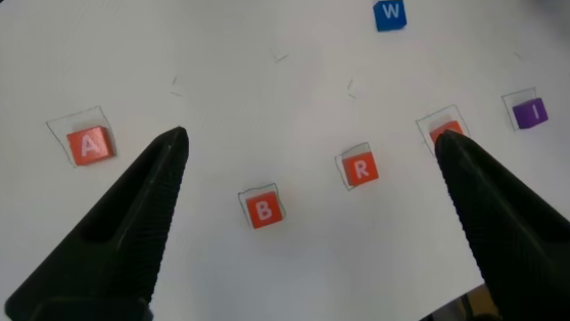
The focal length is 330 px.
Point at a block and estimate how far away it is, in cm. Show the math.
Position in the image: (91, 146)
Edges: (86, 128), (95, 162)
Size in the image = sqrt((95 - 86)^2 + (162 - 128)^2) = 35 px
True size: about 3.1 cm
Depth = focal length * true size / size in the image = 330 * 3.1 / 35 = 29.2 cm
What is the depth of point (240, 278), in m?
0.329
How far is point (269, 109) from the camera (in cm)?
34.4
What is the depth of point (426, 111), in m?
0.380
